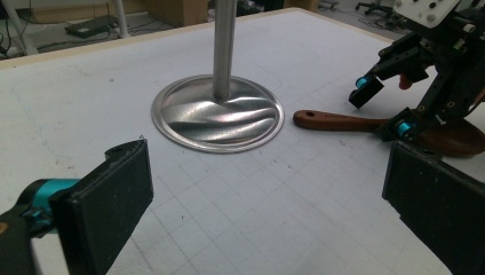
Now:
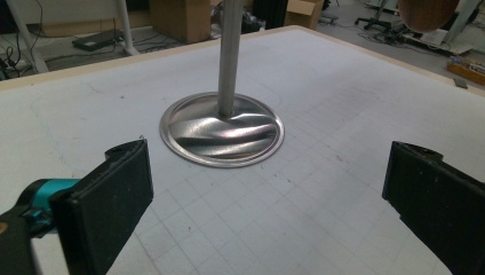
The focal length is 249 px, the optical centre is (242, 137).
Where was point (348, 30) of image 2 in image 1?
[348, 15]
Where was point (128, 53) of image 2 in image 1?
[122, 38]
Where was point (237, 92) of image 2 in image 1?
[234, 74]
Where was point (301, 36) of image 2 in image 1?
[301, 17]
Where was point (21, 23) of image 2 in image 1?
[9, 8]
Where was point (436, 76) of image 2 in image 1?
hidden
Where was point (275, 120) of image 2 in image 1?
[274, 104]
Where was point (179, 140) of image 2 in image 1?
[172, 124]
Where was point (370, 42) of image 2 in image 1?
[371, 28]
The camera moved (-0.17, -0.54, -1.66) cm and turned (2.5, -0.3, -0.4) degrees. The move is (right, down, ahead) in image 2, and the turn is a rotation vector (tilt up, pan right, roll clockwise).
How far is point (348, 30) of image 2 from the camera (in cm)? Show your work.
Match in image 1: (348, 15)
Lens distortion: small
Corrected for the turn = (348, 15) rotated by (-2.5, 0.3, 0.4) degrees = (348, 29)
Shift in y = 29 - 30 = -1 px, too small to triangulate
Depth ≈ 343.1 cm
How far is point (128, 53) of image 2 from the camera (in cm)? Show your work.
Match in image 1: (122, 38)
Lens distortion: small
Corrected for the turn = (122, 38) rotated by (-2.5, 0.3, 0.4) degrees = (126, 50)
Shift in y = 50 - 53 = -3 px, too small to triangulate
Depth ≈ 185.4 cm
